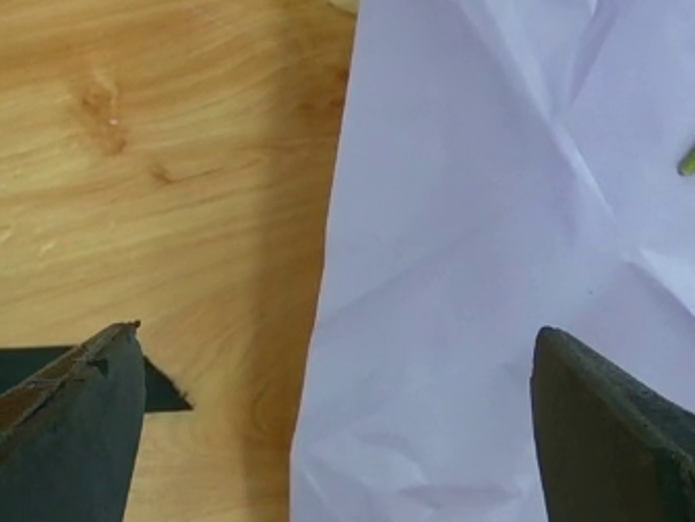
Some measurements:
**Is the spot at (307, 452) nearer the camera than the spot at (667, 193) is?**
Yes

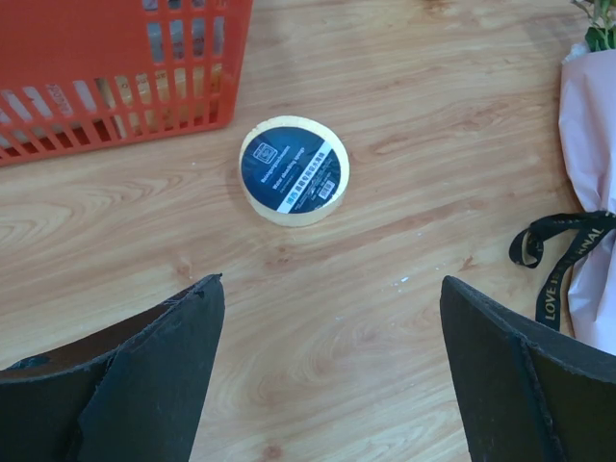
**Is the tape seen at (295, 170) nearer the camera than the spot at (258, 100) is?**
Yes

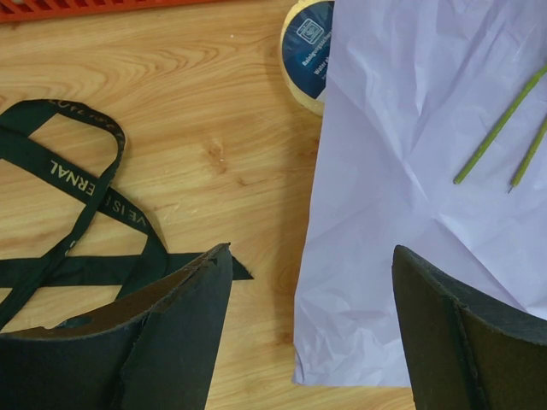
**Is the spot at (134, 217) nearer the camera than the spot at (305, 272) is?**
No

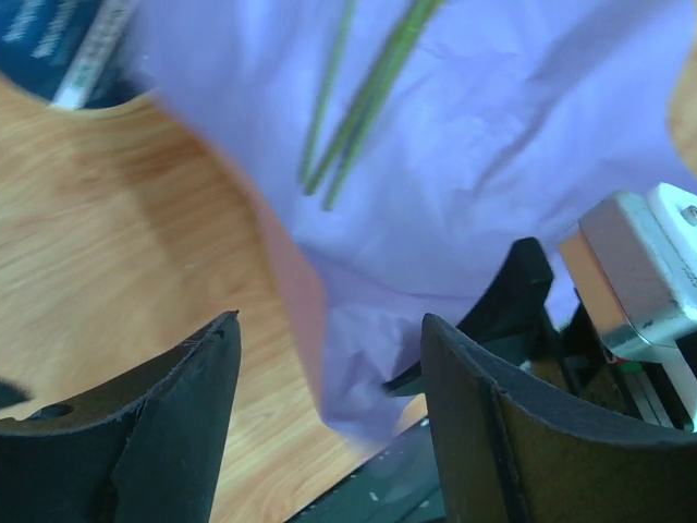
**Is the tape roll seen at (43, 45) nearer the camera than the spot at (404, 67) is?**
Yes

